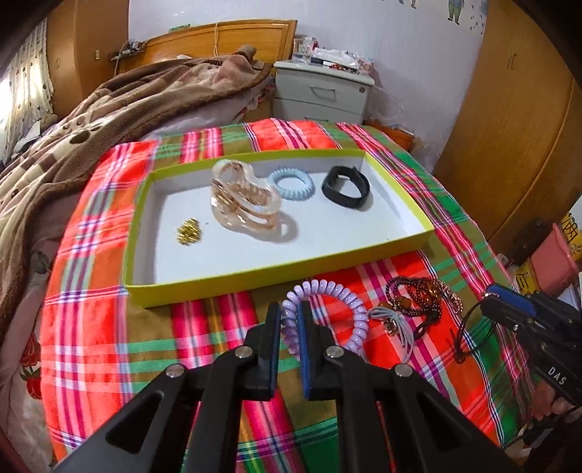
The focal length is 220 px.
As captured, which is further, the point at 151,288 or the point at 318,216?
the point at 318,216

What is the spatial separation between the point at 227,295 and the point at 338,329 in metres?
0.090

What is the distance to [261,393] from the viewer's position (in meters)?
0.065

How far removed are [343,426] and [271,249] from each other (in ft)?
0.528

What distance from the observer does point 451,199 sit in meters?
0.297

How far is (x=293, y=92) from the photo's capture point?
2.478 ft

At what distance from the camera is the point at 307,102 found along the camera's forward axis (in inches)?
30.73

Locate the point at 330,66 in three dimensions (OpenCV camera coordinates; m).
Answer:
(0.176, -0.767, 0.687)

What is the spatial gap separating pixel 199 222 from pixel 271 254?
80 millimetres

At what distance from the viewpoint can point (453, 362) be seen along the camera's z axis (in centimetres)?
14.3

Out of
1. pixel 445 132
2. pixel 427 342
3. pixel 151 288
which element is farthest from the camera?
pixel 445 132

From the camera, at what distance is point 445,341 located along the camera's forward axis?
15.7 cm

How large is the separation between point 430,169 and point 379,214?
141.3 cm

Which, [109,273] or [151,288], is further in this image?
[109,273]

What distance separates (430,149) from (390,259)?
1.409 meters

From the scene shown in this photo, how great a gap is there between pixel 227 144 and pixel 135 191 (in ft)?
0.490

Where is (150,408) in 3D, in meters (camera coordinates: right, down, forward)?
(-0.044, 0.050, 0.048)

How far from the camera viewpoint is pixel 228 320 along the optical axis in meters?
0.158

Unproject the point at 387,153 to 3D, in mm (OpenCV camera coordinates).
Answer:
(184, -178, 355)

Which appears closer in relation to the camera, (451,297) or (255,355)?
(255,355)

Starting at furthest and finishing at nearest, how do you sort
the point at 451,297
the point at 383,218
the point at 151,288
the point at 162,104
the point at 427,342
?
1. the point at 162,104
2. the point at 383,218
3. the point at 451,297
4. the point at 427,342
5. the point at 151,288

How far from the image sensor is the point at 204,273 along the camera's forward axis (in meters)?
0.175

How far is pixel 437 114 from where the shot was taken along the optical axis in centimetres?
95.0
